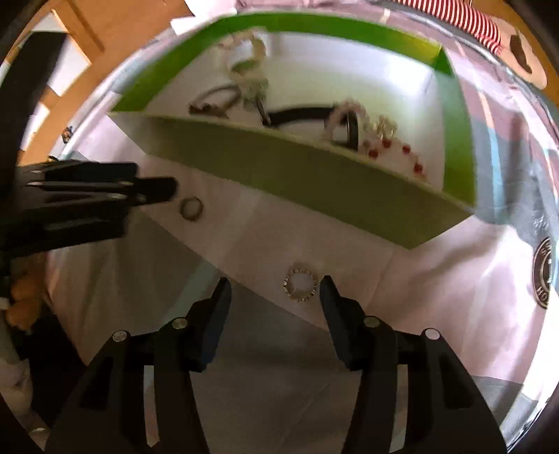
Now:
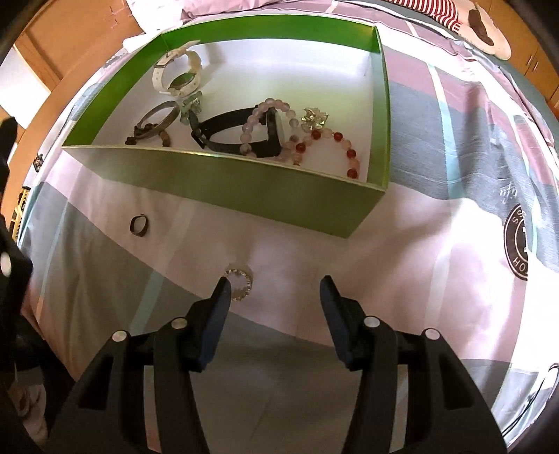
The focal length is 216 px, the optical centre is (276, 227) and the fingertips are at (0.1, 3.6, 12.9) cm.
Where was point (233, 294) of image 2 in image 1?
[295, 295]
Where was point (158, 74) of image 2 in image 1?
[221, 56]
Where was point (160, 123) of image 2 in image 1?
[219, 105]
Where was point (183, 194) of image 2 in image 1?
[246, 182]
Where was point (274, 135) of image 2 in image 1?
[354, 137]
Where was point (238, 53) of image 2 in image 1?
[299, 48]
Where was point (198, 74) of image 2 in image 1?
[262, 62]
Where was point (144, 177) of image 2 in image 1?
[200, 156]
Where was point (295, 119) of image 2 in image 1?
[369, 124]
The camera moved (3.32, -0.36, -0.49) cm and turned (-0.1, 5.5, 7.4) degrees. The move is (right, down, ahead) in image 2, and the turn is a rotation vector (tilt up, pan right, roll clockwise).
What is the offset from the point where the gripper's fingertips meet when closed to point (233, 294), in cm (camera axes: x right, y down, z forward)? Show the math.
Match in image 1: (295, 295)
Lens distortion: small
Without the rotation = (295, 295) rotated by (0.1, -5.5, -7.4) degrees = (283, 293)
Disparity in x = 283 - 233 = 50 px
Pixels from centre = 283 - 276 = 7 px
Depth = (focal length * move right - pixels from centre * move ahead) / disparity = (216 * 3.32 - 7 * (-0.49)) / 50 = (717.12 - (-3.43)) / 50 = 720.55 / 50 = 14.4 cm
Right of the camera ≈ -3.0 cm
Down from the camera ≈ 4.7 cm
From the fingertips = (right, down, depth) - fingertips = (-3.0, 4.7, 14.4) - (0.1, 3.6, 12.9) = (-3.1, 1.1, 1.5) cm
Would the fingertips close on that exact spot? maybe
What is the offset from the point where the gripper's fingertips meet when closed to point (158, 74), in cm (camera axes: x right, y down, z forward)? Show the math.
Match in image 1: (221, 56)
Lens distortion: too large to triangulate
Estimated depth ≈ 16.2 cm
Right of the camera ≈ -12.6 cm
Down from the camera ≈ -16.4 cm
From the fingertips = (right, down, depth) - fingertips = (-12.6, -16.4, 16.2) - (0.1, 3.6, 12.9) = (-12.7, -20.0, 3.3) cm
Would the fingertips close on that exact spot? no
